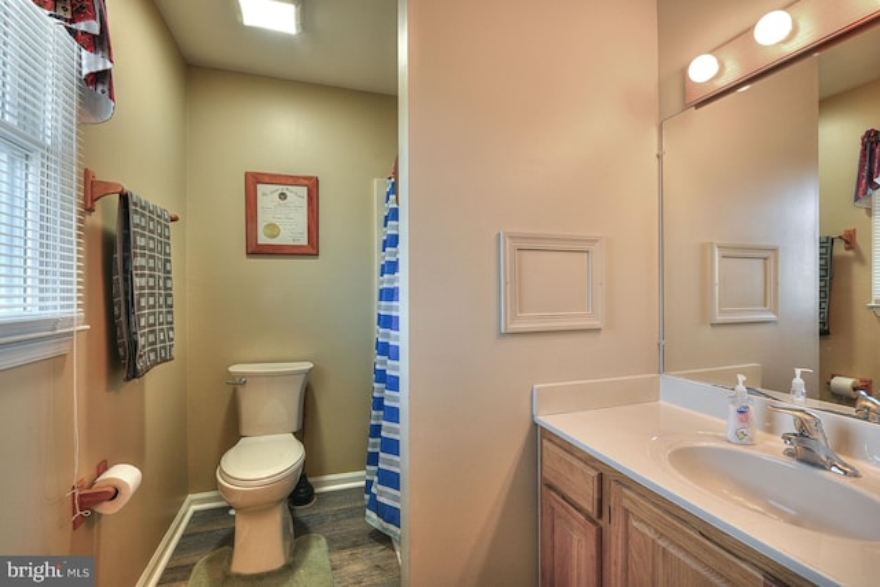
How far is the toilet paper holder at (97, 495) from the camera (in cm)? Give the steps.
Edges: (105, 459), (73, 530)
True size ≈ 23.3 cm
Size in pixels = √((105 − 73)² + (530 − 459)²) = 78 px
Focal length ≈ 370 px
Distance = focal length × true size ÷ size in pixels = 370 × 23.3 ÷ 78 = 110.5 cm
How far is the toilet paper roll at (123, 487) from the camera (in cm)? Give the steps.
Edges: (131, 464), (96, 512)
True size ≈ 18.8 cm
Size in pixels = √((131 − 96)² + (512 − 464)²) = 59 px
Distance = focal length × true size ÷ size in pixels = 370 × 18.8 ÷ 59 = 117.9 cm
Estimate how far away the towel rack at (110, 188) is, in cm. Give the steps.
Edges: (83, 175), (178, 221)
True size ≈ 34.3 cm
Size in pixels = √((178 − 83)² + (221 − 175)²) = 106 px
Distance = focal length × true size ÷ size in pixels = 370 × 34.3 ÷ 106 = 119.7 cm
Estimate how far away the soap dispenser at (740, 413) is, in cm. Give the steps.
Edges: (740, 373), (740, 444)
True size ≈ 20.9 cm
Size in pixels = 444 − 373 = 71 px
Distance = focal length × true size ÷ size in pixels = 370 × 20.9 ÷ 71 = 108.9 cm
